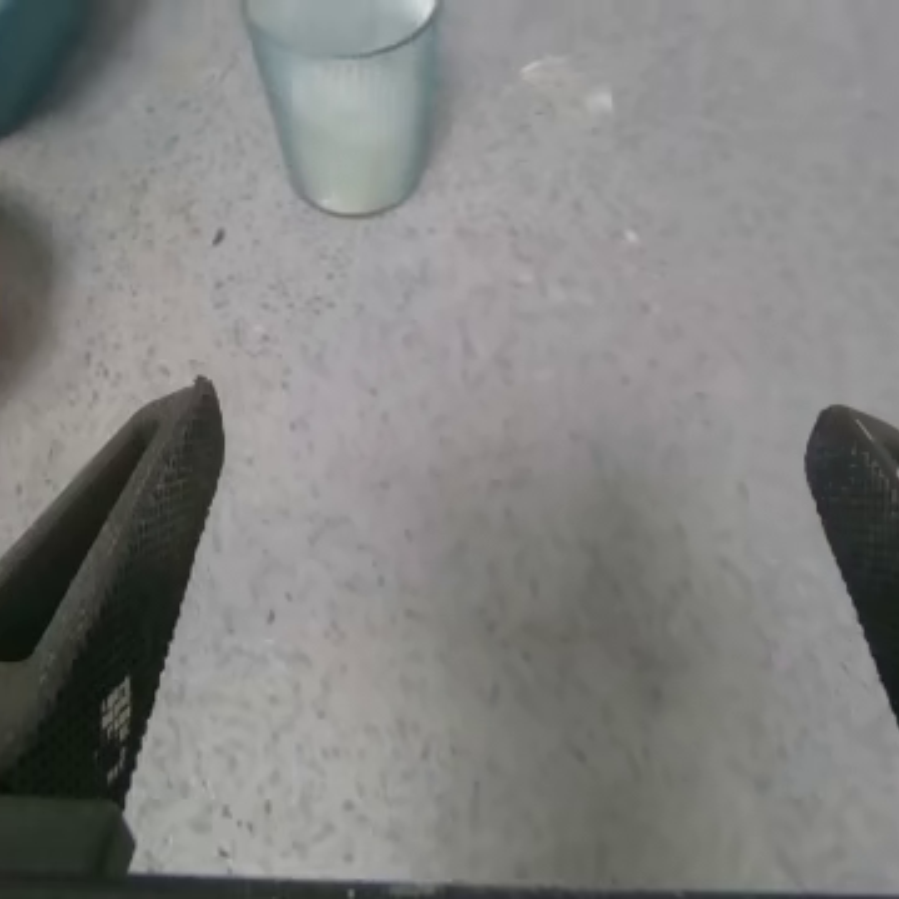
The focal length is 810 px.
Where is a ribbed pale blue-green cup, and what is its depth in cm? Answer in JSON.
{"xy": [338, 58], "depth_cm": 32.0}
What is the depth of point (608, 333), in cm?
40.1
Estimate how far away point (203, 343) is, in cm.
38.8
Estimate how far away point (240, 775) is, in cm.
31.6
